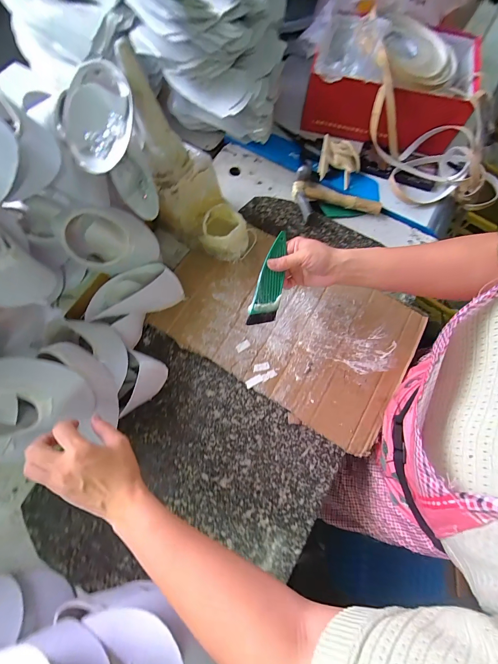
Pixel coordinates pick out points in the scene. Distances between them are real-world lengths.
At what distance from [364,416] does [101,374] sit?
1.327ft

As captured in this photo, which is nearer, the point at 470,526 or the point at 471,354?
the point at 470,526

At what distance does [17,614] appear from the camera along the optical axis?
348 millimetres

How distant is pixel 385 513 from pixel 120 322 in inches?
20.55

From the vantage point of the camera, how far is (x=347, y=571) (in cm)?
65.5

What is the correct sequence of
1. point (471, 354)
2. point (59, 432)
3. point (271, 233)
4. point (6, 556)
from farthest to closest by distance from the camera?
1. point (271, 233)
2. point (6, 556)
3. point (59, 432)
4. point (471, 354)

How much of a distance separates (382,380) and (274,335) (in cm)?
19.3

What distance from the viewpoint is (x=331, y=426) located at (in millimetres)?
456

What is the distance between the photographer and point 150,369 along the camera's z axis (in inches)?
17.41

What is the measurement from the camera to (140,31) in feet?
1.74

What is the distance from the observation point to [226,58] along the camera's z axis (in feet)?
1.80

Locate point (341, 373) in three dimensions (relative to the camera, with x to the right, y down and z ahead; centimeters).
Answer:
(15.3, 7.4, 48.5)

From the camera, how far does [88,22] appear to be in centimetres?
55.5

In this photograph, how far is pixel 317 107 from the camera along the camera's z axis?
25.39 inches

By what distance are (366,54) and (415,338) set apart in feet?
1.73

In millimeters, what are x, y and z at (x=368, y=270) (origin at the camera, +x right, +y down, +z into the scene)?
(159, -77, 403)

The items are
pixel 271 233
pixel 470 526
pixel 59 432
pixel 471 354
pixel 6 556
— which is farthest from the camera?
pixel 271 233

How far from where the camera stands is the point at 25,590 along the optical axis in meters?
0.37

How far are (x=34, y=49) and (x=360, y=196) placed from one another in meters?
0.68

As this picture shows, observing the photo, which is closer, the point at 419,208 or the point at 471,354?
the point at 471,354

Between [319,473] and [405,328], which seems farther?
[405,328]

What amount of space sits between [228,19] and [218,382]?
1.931ft

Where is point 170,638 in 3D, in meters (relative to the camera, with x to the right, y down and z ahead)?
(-0.085, 0.336, 0.292)
